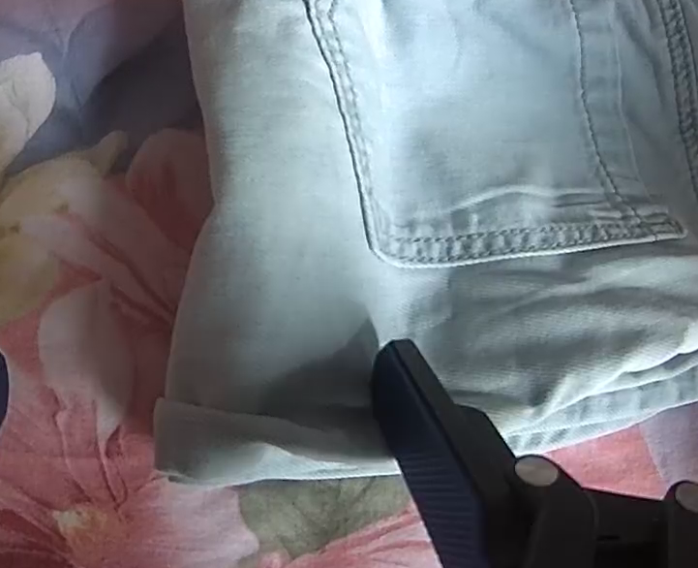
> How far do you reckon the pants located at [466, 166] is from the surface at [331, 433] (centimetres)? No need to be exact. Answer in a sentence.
A string stretched from the pants located at [466, 166] to the surface at [331, 433] would measure 8 centimetres.
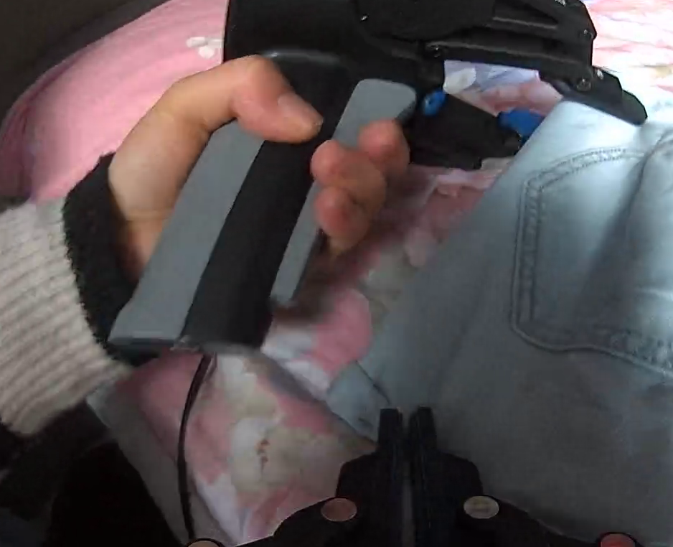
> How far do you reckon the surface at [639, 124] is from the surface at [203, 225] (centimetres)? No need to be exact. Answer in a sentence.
A string stretched from the surface at [639, 124] to the surface at [203, 225] would measure 17 centimetres.
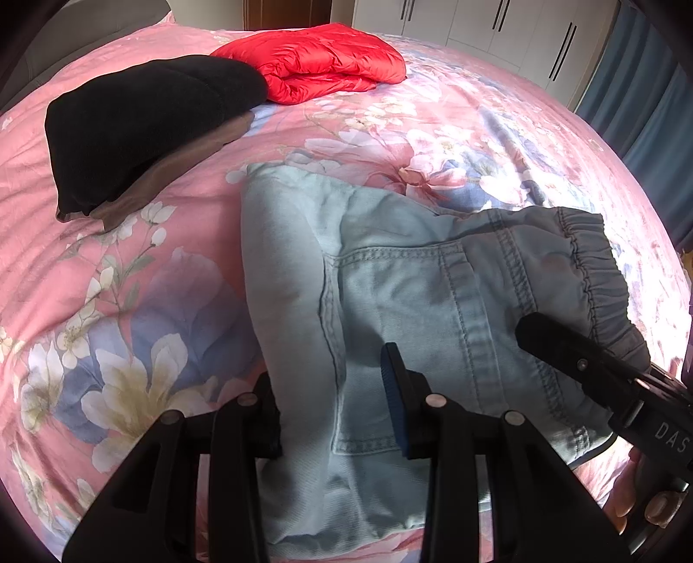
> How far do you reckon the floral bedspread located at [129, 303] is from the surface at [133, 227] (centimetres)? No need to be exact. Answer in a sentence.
A string stretched from the floral bedspread located at [129, 303] to the surface at [133, 227] would measure 6 centimetres.
